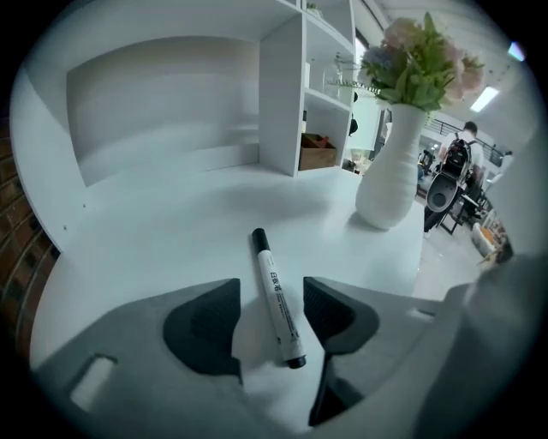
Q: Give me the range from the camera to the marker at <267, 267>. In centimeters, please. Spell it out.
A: twelve centimetres
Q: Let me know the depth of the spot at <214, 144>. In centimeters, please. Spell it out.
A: forty-eight centimetres
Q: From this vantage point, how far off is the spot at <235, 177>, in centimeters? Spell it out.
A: thirty-seven centimetres
